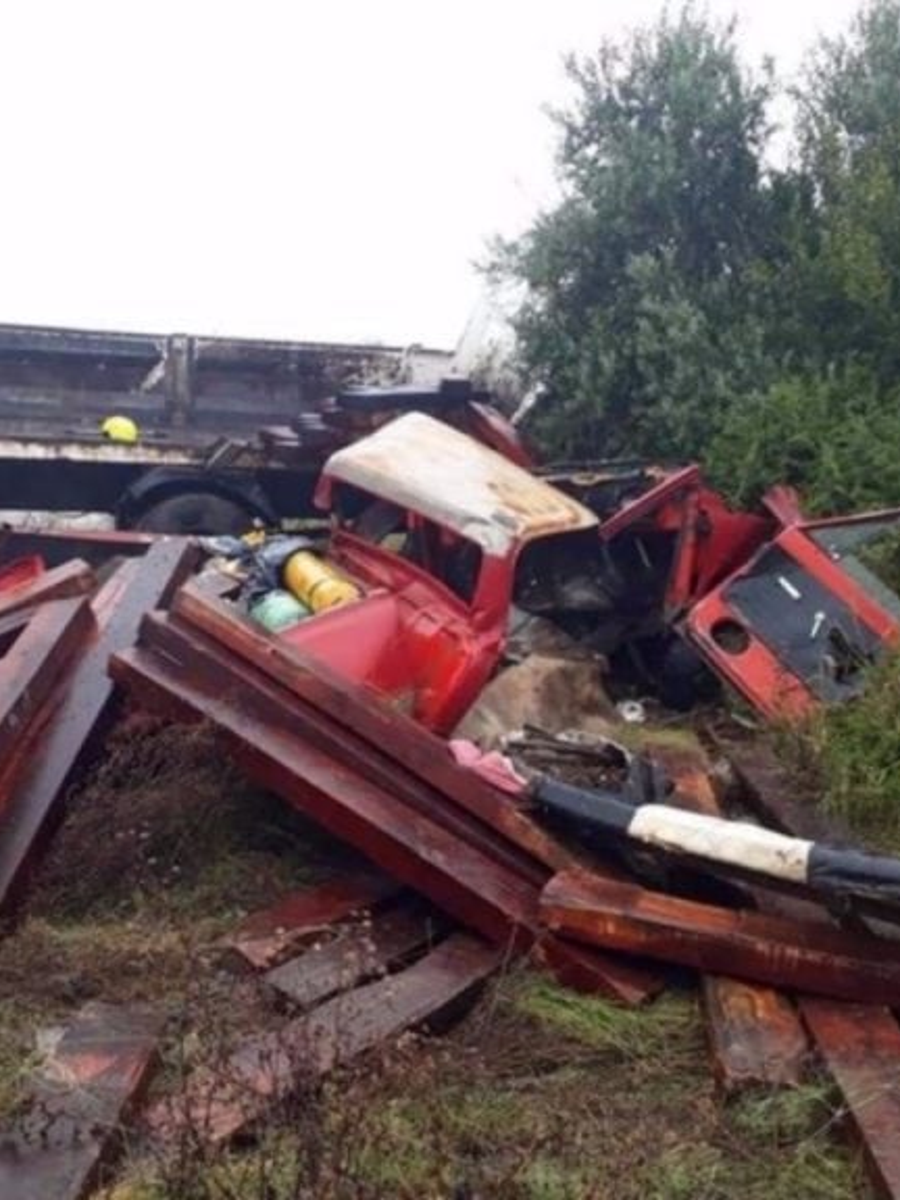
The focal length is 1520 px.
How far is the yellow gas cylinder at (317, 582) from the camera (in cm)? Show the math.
Endpoints: (292, 553), (348, 604)
Real span ≈ 30.7 cm
Span in the image = √((348 - 292)² + (604 - 553)²) = 76 px
Depth = focal length · real span / span in the image = 1520 · 30.7 / 76 = 614.0 cm
